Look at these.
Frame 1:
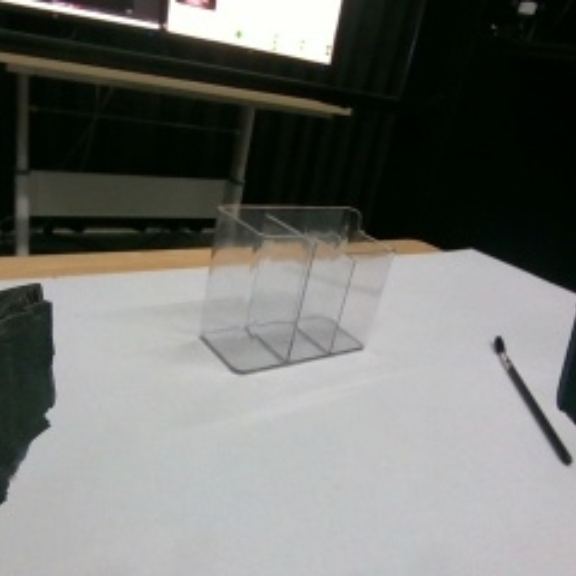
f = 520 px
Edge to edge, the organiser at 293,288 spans 13 cm.
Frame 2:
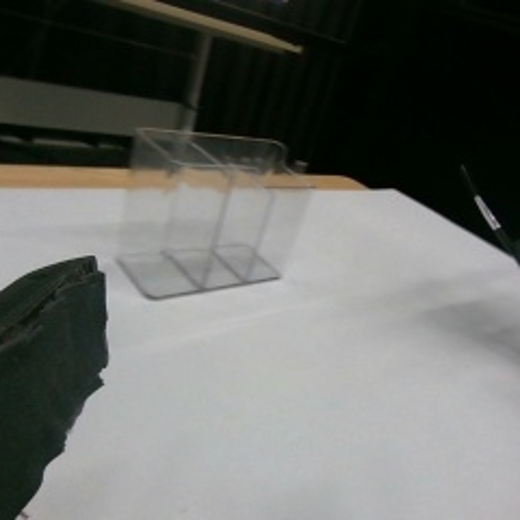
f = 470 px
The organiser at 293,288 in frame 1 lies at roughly 35 cm from the camera.
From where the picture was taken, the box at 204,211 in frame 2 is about 31 cm away.
